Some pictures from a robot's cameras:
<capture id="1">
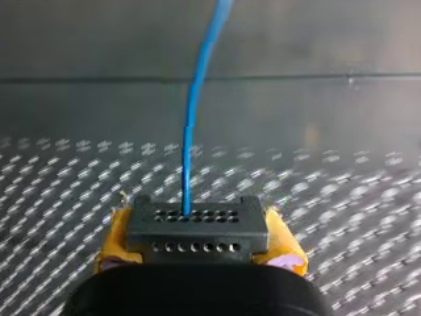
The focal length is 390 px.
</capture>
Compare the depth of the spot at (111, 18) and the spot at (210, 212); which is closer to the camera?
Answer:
the spot at (210, 212)
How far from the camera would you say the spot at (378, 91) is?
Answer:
I'd say 26.9 centimeters.
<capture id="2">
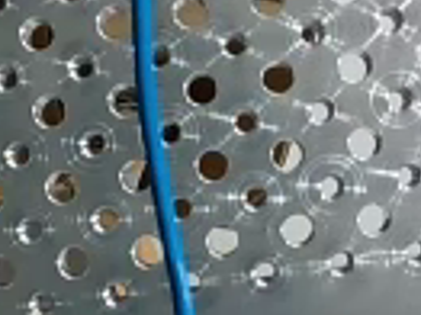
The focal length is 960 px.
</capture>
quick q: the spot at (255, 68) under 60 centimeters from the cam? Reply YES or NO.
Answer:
YES
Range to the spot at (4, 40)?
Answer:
Somewhere near 25.4 centimeters.
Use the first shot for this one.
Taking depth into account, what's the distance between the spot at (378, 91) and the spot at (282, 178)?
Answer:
My estimate is 8.6 centimeters.
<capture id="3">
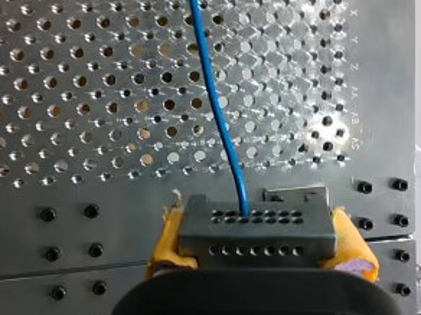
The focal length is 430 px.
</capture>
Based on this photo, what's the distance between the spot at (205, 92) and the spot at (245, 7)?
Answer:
Best guess: 6.8 centimeters.
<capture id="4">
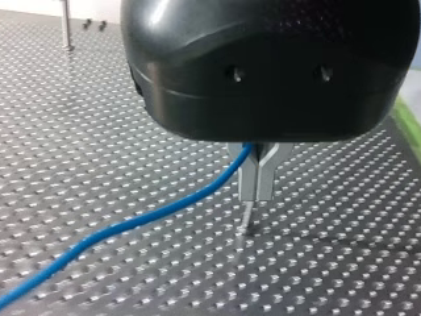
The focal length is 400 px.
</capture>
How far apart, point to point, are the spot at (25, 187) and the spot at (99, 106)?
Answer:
The distance is about 18.4 centimeters.
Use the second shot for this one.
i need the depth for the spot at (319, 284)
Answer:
Roughly 25.2 centimeters from the viewpoint.
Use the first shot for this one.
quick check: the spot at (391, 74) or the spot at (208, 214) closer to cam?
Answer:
Should be the spot at (208, 214).
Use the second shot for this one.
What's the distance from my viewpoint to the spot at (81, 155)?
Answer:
It's roughly 25.3 centimeters from the lens.
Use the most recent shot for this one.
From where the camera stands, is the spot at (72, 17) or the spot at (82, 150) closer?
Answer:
The spot at (82, 150).
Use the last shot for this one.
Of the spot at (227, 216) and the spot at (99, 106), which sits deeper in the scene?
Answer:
The spot at (99, 106) is further.
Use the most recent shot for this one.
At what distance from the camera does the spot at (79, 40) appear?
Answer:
Somewhere near 74.4 centimeters.
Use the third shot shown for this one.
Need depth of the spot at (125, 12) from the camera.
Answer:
Roughly 31.4 centimeters.
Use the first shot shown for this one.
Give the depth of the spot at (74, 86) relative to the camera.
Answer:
32.3 centimeters.
